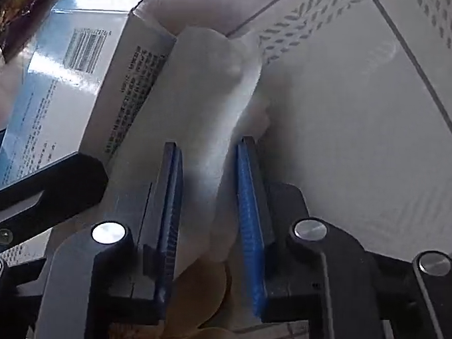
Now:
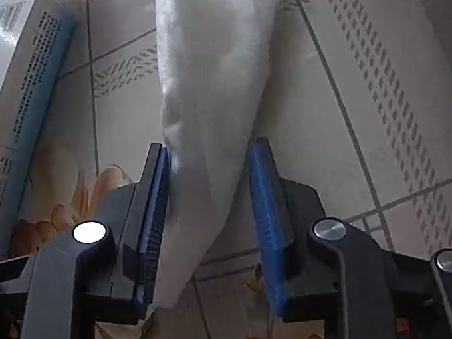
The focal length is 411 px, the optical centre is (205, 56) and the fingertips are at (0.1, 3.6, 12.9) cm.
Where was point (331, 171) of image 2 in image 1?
[439, 189]
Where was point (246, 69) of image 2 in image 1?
[324, 75]
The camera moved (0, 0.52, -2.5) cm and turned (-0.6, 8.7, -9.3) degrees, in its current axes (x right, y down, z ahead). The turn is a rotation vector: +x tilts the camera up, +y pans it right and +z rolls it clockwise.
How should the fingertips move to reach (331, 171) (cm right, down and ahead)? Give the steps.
In image 1: (439, 189)
Lens distortion: too large to triangulate
Depth by eye ≈ 12.2 cm
Right of the camera ≈ 4.0 cm
Down from the camera ≈ 3.6 cm
Offset = (right, down, depth) - fingertips = (4.0, 3.6, 12.2) - (0.1, 3.6, 12.9) = (3.9, 0.0, -0.7) cm
Is that point where the fingertips would close? maybe
